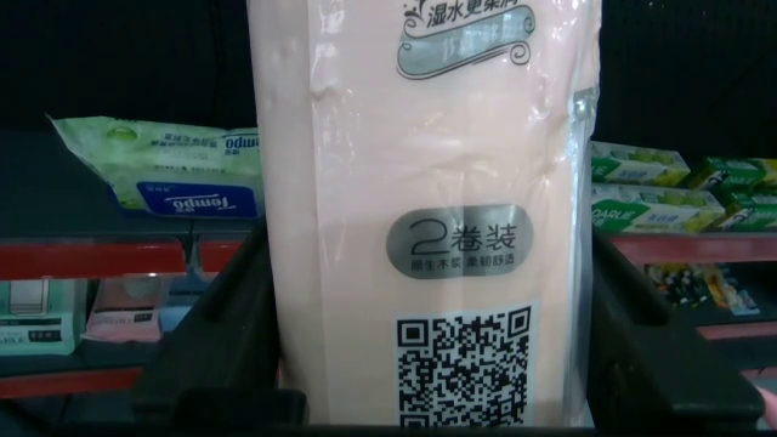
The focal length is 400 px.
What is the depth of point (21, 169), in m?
0.41
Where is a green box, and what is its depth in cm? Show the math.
Pixel: (635, 210)
Edges: (656, 232), (659, 187)
Apparent size = sqrt((659 - 656)^2 + (232 - 187)^2) = 45 px
Actual size ≈ 6.0 cm
Depth = focal length * actual size / apparent size = 400 * 6.0 / 45 = 53.3 cm
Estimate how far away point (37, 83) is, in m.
0.48
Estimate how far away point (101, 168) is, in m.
0.32
